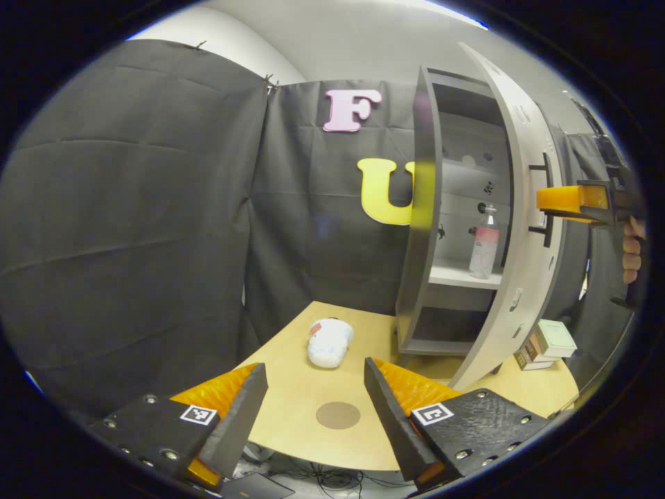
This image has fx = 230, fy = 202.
(1) Is it the case that point [129, 204] is closer to the camera than the wooden table at [296, 409]? True or false?
Solution: false
(2) From where this photo was taken, how far away is point [401, 405] (centimeters)? Digits only.
Solution: 8.1
(3) Work out how far the wooden table at [296, 409] is from the round brown coaster at [337, 414]. Give it in centimeters. Digits only.
Solution: 9.8
